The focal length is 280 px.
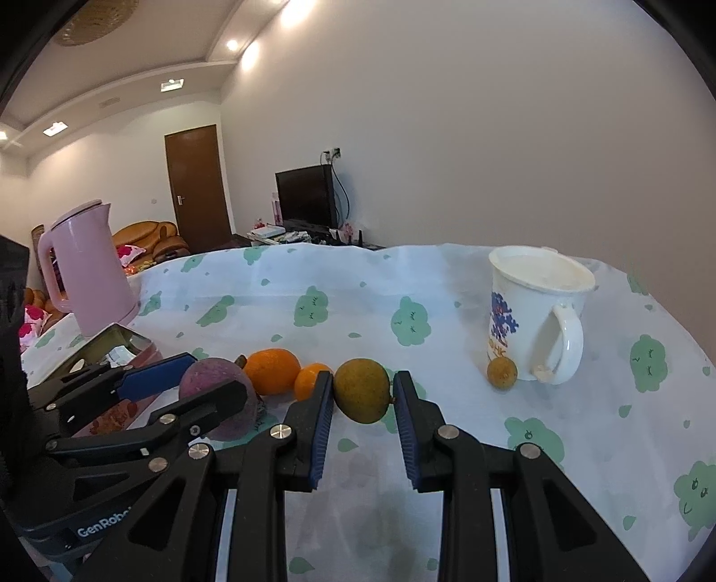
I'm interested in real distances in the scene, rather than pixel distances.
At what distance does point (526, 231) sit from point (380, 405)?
45.51 inches

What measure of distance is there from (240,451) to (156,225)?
417.4 centimetres

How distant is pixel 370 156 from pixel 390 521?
5.508ft

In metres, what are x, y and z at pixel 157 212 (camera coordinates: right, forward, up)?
(-3.054, 3.127, 1.419)

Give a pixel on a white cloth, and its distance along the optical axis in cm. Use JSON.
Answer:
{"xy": [358, 305], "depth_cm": 32.7}

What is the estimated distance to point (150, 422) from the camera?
8.1 centimetres

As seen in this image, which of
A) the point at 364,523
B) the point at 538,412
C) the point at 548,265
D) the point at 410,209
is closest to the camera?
the point at 364,523

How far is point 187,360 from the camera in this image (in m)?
0.15

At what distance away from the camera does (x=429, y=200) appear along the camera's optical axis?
50.60 inches

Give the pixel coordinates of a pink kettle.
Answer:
[90, 269]

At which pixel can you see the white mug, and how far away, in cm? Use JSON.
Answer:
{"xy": [537, 314], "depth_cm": 17.4}

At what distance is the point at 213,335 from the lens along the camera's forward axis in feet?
1.01

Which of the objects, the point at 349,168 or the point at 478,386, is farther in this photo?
the point at 349,168

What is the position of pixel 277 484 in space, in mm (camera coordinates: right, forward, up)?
(-22, 61, -48)

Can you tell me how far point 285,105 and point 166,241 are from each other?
91.98 inches

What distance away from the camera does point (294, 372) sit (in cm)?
20.6

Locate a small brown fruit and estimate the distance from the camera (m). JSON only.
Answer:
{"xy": [502, 373], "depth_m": 0.197}

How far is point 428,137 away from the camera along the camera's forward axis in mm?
1130

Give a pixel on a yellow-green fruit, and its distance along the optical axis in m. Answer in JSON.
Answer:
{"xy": [361, 390], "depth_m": 0.107}

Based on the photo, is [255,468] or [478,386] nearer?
[255,468]

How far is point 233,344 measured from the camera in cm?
28.7

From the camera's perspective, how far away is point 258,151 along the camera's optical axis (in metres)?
2.51
